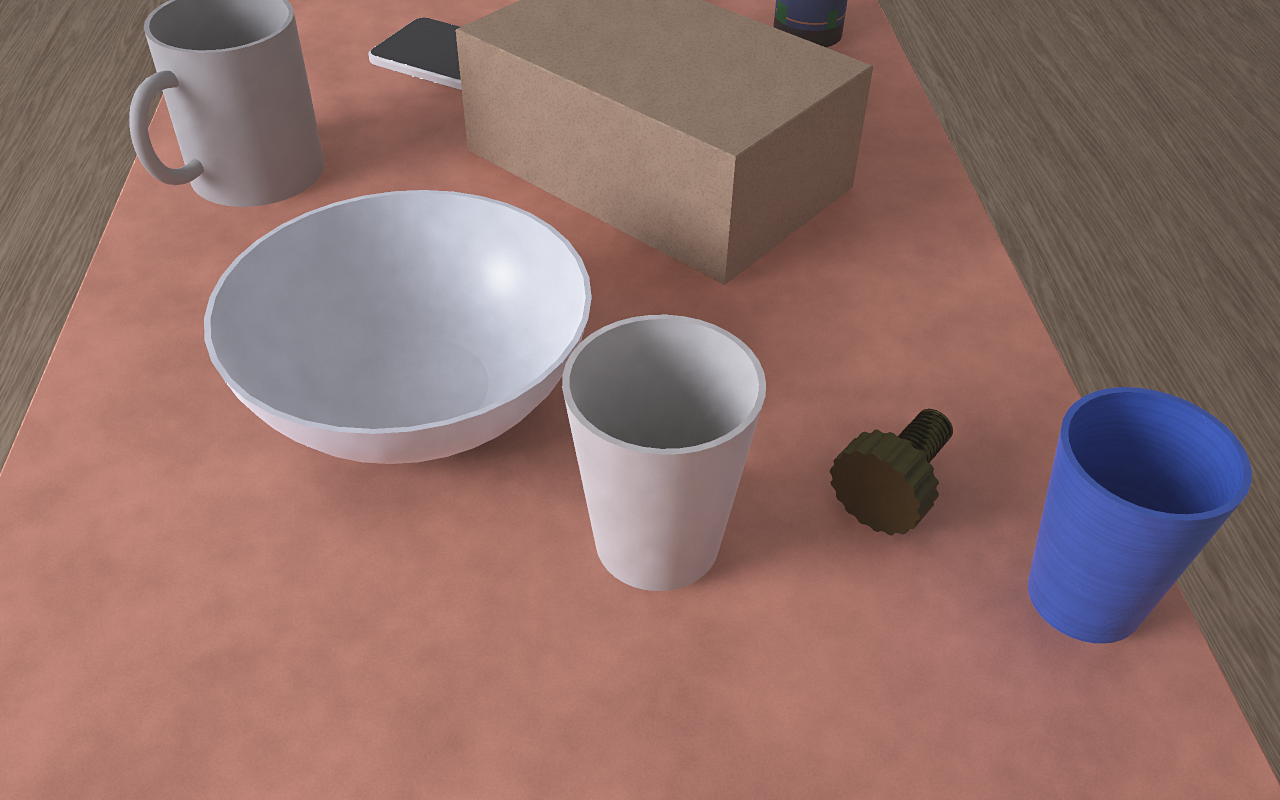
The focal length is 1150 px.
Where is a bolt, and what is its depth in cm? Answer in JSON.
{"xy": [892, 473], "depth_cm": 51.6}
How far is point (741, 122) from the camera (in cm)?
64.4
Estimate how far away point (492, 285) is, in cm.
63.8
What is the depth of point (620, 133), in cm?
66.9
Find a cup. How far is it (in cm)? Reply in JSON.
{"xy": [1118, 540], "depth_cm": 44.7}
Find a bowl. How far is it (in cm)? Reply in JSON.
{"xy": [399, 323], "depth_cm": 64.0}
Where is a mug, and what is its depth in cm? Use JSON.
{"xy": [231, 100], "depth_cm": 67.9}
